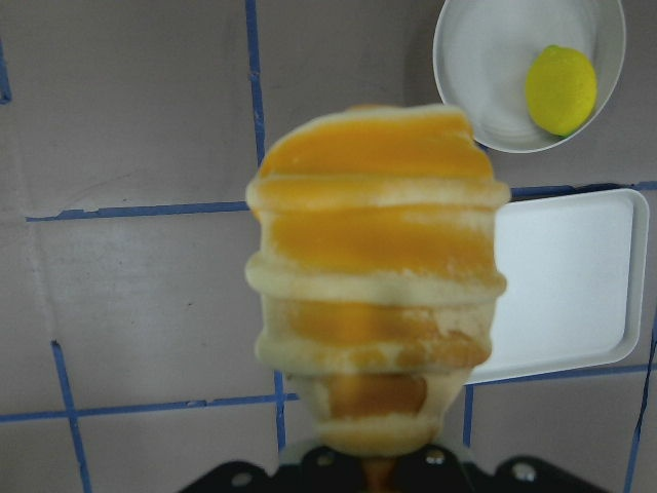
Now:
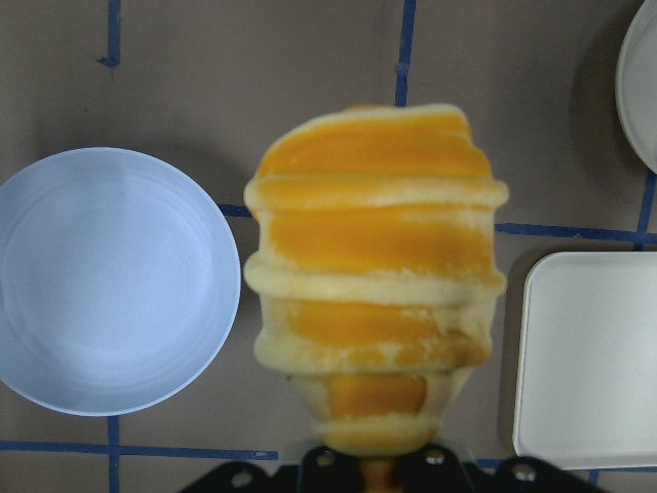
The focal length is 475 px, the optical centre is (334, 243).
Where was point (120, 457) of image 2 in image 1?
[78, 419]
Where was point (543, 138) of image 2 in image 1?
hidden
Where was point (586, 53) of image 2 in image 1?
[412, 44]
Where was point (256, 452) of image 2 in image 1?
[187, 402]
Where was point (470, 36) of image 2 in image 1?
[308, 41]
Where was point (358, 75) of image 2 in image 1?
[217, 86]
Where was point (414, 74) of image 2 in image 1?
[265, 79]
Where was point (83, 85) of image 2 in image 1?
out of view
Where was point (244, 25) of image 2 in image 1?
[112, 54]
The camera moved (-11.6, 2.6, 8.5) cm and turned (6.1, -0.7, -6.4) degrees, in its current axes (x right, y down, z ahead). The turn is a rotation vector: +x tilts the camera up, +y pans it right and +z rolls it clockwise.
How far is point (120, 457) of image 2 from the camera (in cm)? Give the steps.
Same point in image 1: (78, 419)
Lens distortion: small
With the camera's turn undone = (78, 419) rotated by (-6.1, 0.7, 6.4) degrees = (53, 446)
Disparity in x = 53 - 120 = -67 px
Pixels from centre = 53 - 334 = -281 px
Depth = (focal length × move right - pixels from centre × move ahead) / disparity = (475 × (-11.6) - (-281) × 8.5) / (-67) = (-5510 - (-2388.5)) / (-67) = -3121.5 / (-67) = 46.6 cm
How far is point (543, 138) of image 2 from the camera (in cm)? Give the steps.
Same point in image 1: hidden, so can't triangulate
Estimated depth ≈ 42.4 cm
